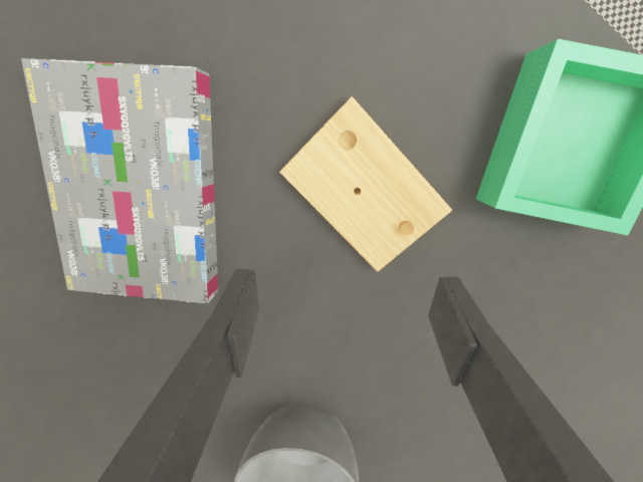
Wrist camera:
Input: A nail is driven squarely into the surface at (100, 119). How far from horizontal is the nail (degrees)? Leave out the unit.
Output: 90
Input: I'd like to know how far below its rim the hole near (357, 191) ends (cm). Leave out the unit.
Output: 1.0
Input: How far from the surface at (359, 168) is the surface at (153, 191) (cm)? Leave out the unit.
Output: 14.5
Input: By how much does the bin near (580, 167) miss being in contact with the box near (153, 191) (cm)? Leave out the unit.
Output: 19.3
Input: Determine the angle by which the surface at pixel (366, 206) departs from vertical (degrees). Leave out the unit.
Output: 90
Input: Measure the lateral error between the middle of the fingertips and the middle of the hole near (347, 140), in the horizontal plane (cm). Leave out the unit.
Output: 5.8
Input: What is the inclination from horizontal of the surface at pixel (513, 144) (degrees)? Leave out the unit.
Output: 89
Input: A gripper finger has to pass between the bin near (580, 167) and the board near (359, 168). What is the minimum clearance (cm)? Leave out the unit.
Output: 2.0
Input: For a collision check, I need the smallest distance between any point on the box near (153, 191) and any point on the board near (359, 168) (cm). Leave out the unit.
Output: 5.2
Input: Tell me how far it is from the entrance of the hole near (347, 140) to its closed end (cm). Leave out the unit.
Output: 0.6
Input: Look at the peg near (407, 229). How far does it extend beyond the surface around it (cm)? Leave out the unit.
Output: 0.7
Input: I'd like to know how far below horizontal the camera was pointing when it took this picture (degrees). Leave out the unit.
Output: 72
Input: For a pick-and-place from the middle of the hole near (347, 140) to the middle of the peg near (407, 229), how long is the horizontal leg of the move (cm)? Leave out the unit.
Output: 7.3
